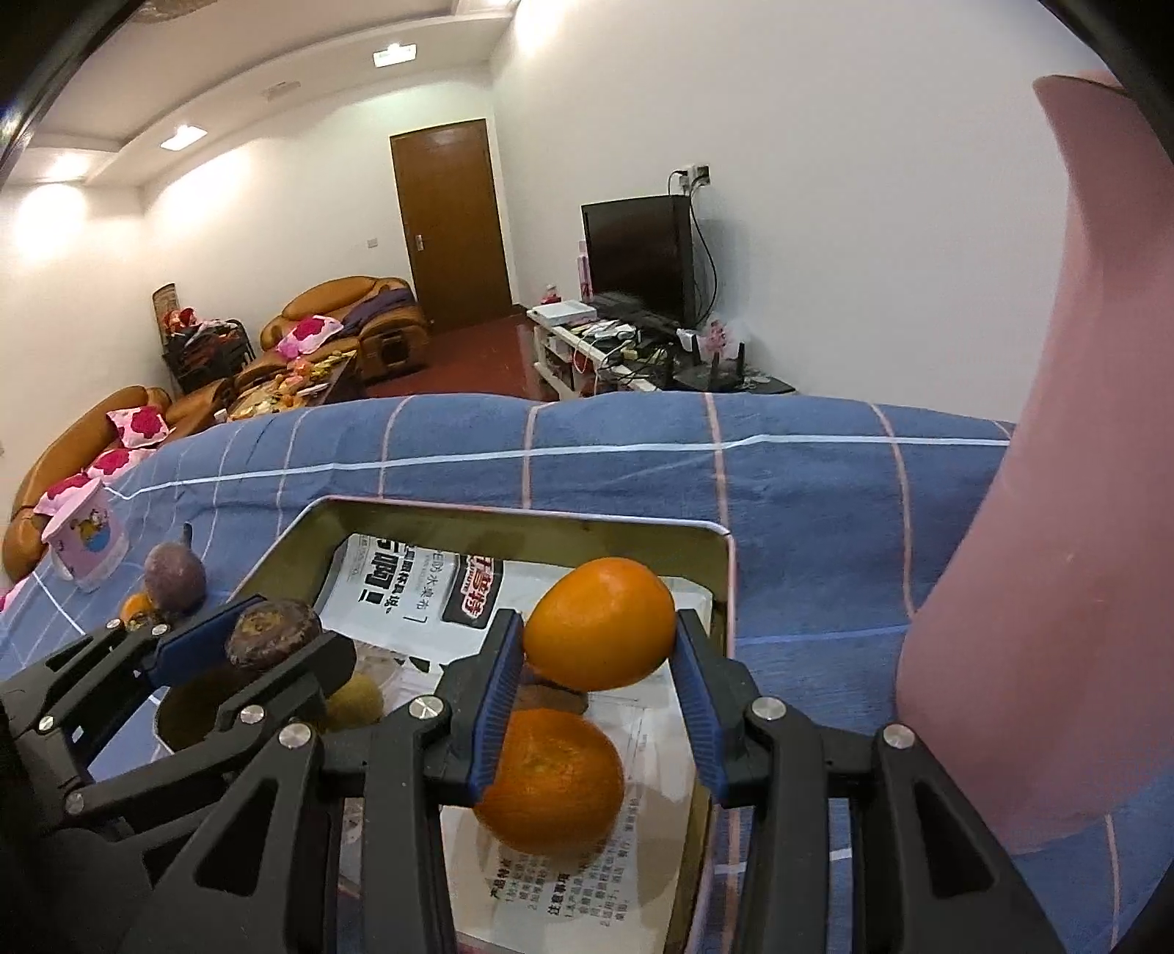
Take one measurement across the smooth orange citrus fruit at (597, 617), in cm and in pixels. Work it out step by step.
True span ≈ 3.3 cm
Endpoints: (587, 562), (611, 688)
Apparent span = √((611 - 587)² + (688 - 562)²) = 128 px
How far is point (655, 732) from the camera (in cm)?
14.4
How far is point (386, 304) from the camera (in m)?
2.987
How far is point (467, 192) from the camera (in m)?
3.351
